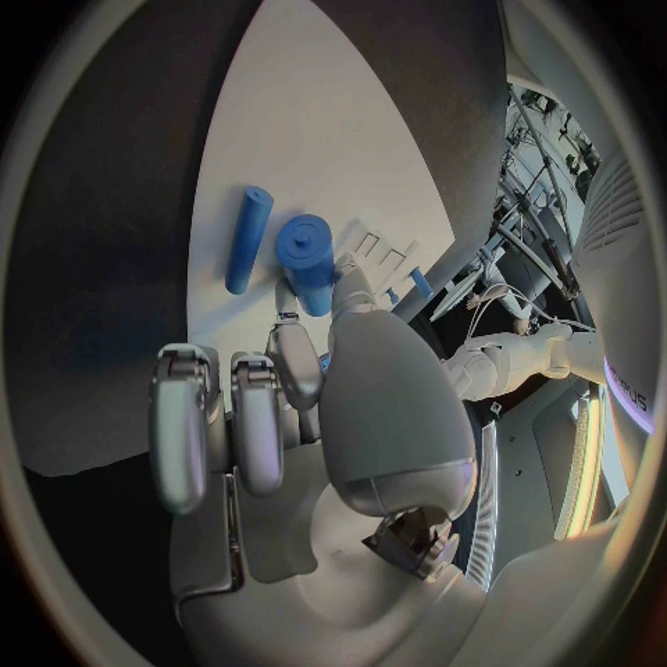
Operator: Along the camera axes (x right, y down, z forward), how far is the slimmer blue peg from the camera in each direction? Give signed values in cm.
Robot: (-3.7, -3.7, 8.1)
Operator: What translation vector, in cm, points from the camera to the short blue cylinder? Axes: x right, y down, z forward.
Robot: (-1.2, -3.4, 9.6)
